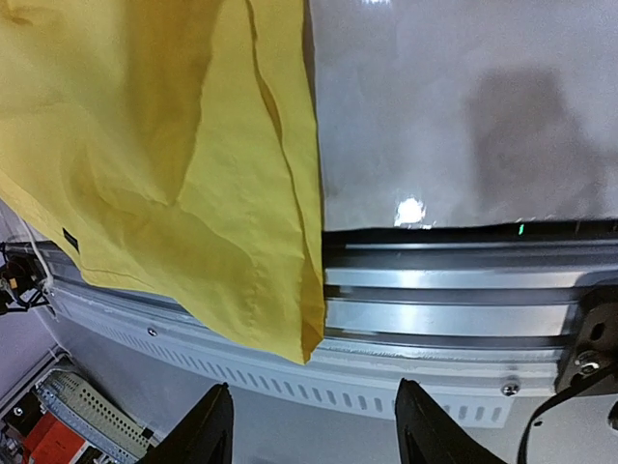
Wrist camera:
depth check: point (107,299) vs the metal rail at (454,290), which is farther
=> Point (107,299).
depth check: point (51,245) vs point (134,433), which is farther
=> Point (134,433).
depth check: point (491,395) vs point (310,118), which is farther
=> Point (491,395).
